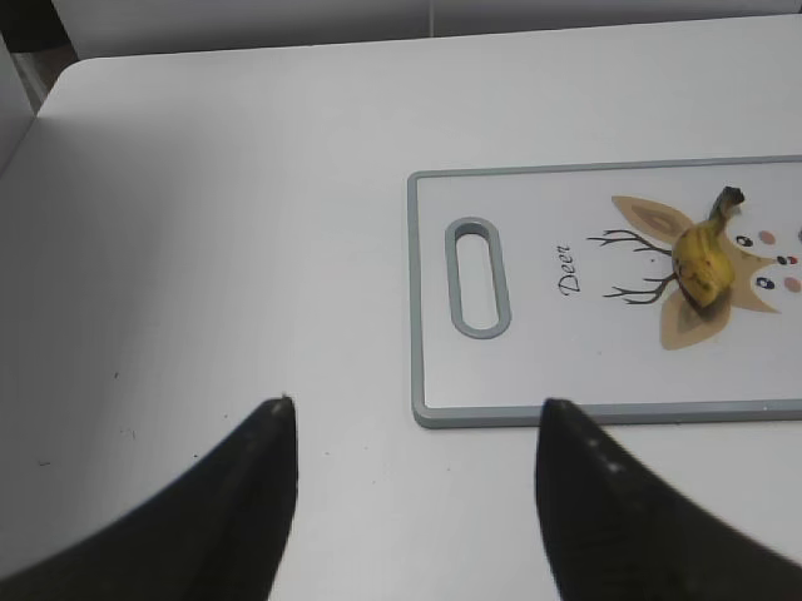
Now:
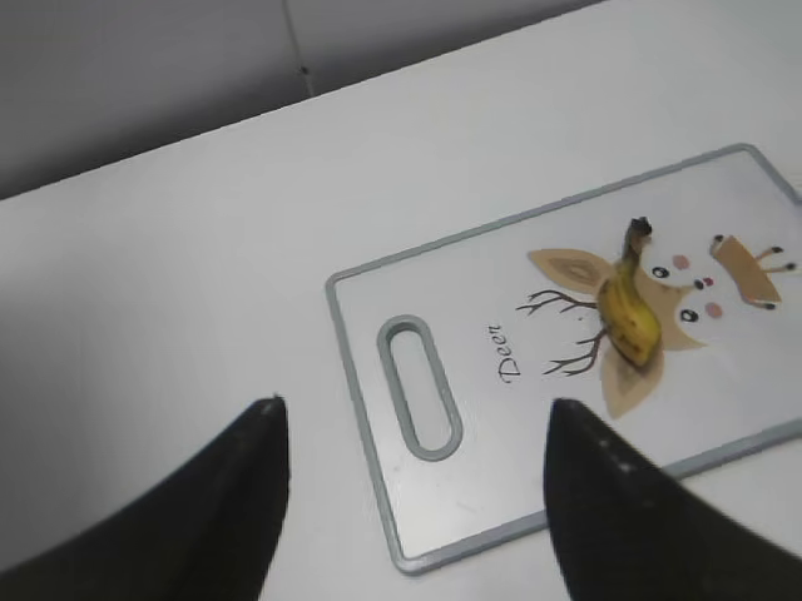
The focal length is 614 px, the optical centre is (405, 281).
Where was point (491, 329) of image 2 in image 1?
[560, 249]
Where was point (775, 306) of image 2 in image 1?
out of view
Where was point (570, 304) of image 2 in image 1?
[645, 247]
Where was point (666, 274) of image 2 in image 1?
[749, 244]
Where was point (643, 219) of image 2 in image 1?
[737, 189]
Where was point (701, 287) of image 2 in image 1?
[783, 262]
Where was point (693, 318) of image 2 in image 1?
[769, 286]
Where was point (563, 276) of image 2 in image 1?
[644, 222]
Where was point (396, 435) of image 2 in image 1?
[443, 310]
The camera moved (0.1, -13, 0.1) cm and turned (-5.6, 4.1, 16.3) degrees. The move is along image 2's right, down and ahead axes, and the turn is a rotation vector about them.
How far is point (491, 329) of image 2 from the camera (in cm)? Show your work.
Match in image 1: (560, 249)
Lens distortion: small
Without the rotation = (560, 249) rotated by (5.6, -4.1, -16.3) degrees = (493, 154)
Shift in y = 154 - 329 = -175 px
Pixels from centre = 154 - 281 = -127 px
Depth = (focal length × move down - pixels from centre × move ahead) / shift = (614 × (-13) - (-127) × 0.1) / (-175) = (-7982 - (-12.7)) / (-175) = -7969.3 / (-175) = 45.5 cm
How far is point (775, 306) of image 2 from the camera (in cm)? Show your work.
Match in image 1: out of view, so can't triangulate
Depth ≈ 43.1 cm
